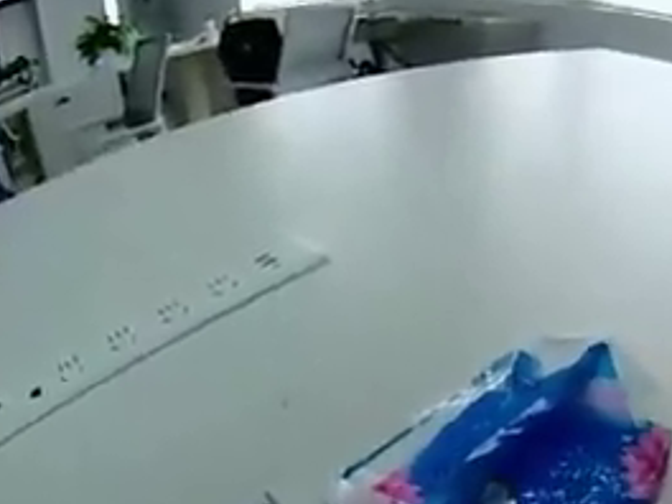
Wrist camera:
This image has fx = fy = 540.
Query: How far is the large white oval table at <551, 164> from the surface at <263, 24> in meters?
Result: 1.904
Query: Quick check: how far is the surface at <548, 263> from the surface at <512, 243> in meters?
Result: 0.039
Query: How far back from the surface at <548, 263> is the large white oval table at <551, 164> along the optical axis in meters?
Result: 0.184
